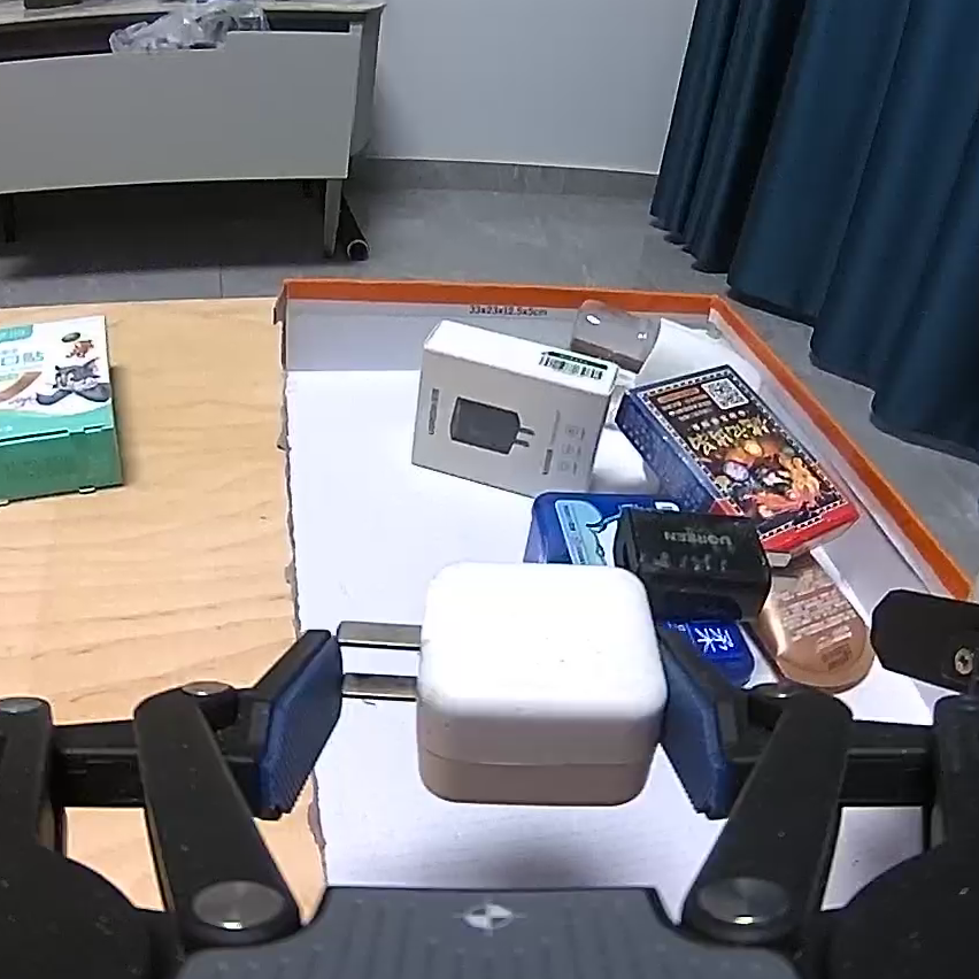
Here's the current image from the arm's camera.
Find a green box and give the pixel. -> (39, 410)
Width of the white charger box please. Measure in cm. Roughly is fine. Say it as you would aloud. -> Seven centimetres
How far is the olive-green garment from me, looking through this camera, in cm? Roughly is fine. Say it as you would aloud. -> Olive-green garment not visible
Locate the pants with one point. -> Not found
